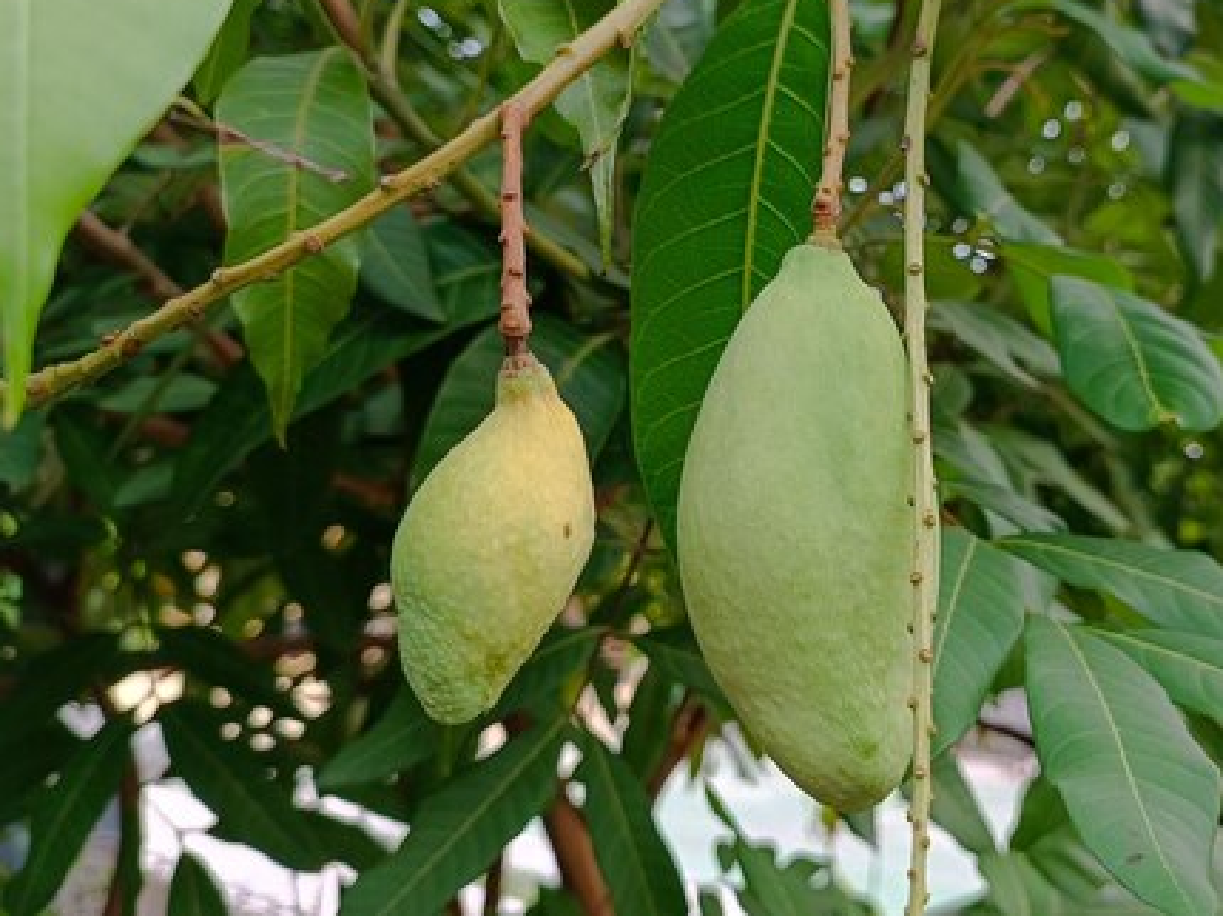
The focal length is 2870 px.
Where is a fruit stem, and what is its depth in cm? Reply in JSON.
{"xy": [513, 234], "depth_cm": 57.0}
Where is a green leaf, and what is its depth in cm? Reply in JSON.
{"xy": [723, 209], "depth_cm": 70.7}
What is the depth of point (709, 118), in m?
0.722
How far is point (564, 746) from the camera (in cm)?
88.8
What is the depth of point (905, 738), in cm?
58.3
